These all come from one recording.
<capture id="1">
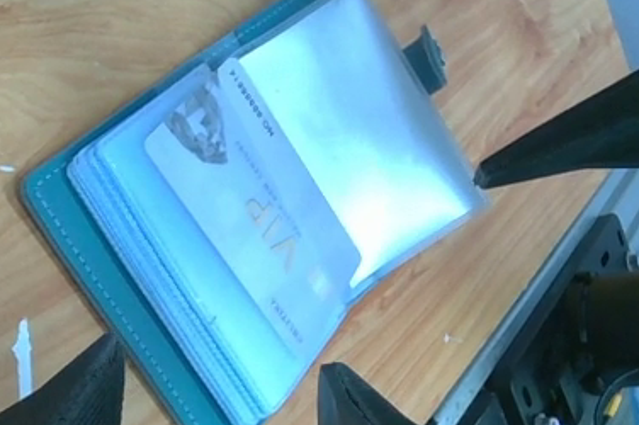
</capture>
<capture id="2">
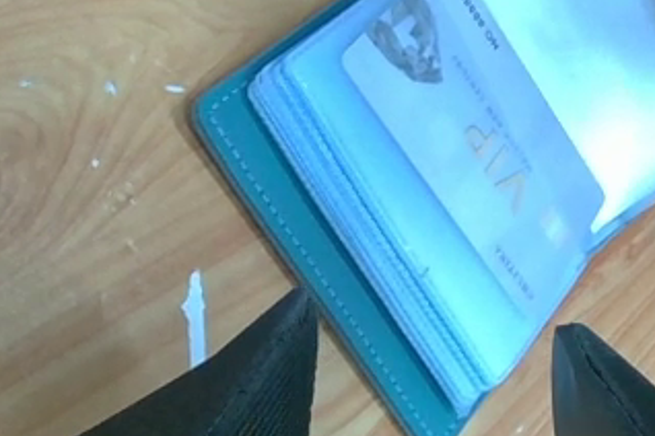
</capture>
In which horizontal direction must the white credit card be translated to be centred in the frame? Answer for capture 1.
right

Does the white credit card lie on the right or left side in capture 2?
right

